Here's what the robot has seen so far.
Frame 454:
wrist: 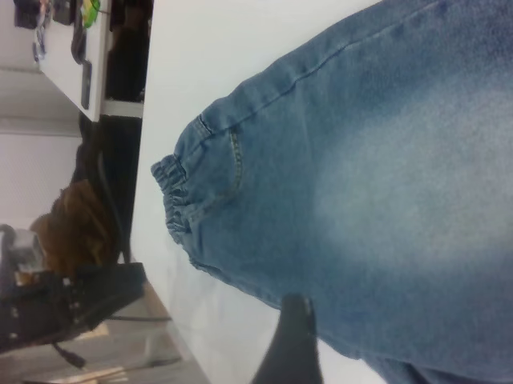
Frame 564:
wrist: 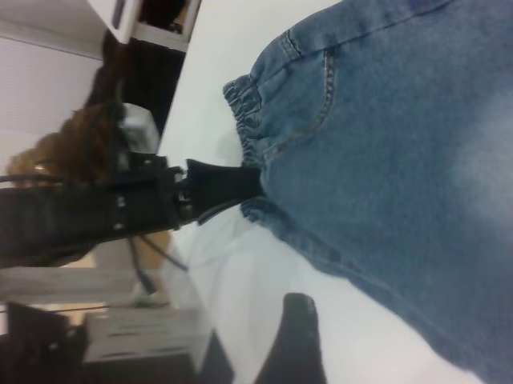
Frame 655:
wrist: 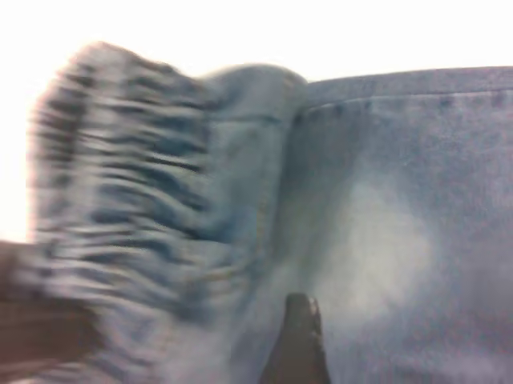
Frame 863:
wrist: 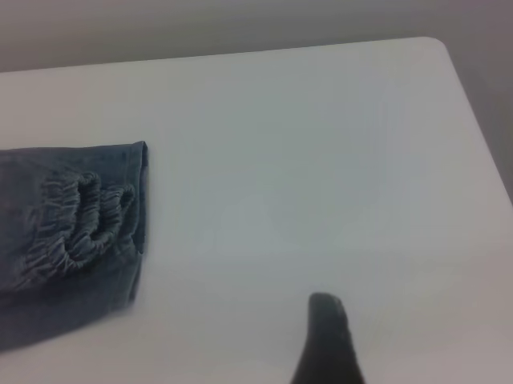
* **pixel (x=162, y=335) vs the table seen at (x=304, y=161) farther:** the table seen at (x=304, y=161)
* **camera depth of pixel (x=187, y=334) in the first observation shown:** 24.2 inches
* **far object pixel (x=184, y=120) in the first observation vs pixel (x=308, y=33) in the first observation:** pixel (x=184, y=120) in the first observation
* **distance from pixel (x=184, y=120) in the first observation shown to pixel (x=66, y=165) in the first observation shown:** 104.4 inches
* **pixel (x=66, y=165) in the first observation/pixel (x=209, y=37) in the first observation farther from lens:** pixel (x=66, y=165) in the first observation
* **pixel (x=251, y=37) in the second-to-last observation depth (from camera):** 15.2 inches
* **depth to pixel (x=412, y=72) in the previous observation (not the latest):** 12.0 inches
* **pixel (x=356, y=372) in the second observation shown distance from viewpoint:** 13.6 inches
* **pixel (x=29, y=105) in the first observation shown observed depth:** 118.3 inches
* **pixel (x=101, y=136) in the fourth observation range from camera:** 25.0 inches
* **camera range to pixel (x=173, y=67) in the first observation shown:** 25.0 inches
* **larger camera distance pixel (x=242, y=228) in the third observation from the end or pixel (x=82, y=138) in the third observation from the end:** pixel (x=82, y=138) in the third observation from the end
